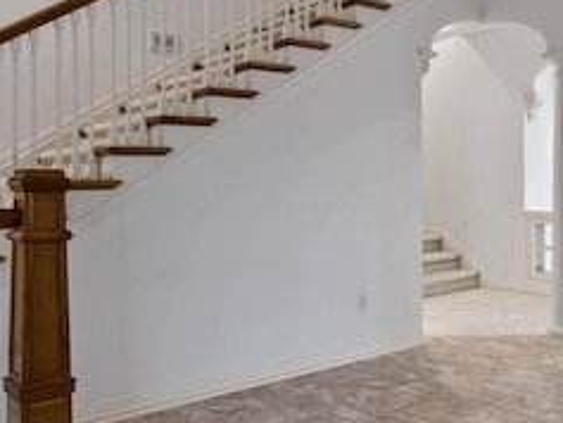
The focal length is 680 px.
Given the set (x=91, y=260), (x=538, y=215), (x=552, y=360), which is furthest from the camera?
(x=538, y=215)

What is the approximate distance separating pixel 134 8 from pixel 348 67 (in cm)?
161

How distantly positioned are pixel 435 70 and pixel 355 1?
3890mm

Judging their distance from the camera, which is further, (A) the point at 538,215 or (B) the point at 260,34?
(A) the point at 538,215

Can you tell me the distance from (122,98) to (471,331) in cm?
338

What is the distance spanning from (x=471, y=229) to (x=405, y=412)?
457 cm

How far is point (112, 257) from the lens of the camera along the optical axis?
3954mm

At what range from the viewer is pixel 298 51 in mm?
4553

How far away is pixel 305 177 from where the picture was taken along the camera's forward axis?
4632 millimetres

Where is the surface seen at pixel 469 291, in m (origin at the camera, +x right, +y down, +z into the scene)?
(2.20, 0.91, 7.68)

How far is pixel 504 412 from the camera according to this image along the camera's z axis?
3766 millimetres

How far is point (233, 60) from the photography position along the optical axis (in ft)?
14.4

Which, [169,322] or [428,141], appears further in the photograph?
[428,141]

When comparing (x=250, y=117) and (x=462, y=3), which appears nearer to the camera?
(x=250, y=117)

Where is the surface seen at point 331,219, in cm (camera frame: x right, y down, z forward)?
(37, 5, 479)

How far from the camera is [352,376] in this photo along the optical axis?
180 inches

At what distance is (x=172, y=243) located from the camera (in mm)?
4135

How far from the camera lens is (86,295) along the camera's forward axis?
3.91 metres

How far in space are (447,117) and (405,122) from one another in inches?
137

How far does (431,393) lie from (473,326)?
6.21 ft

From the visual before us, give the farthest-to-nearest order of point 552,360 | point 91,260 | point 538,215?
1. point 538,215
2. point 552,360
3. point 91,260

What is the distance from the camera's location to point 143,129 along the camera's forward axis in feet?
13.4

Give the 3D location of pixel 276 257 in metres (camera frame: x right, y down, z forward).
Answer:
(0.00, 0.30, 4.55)
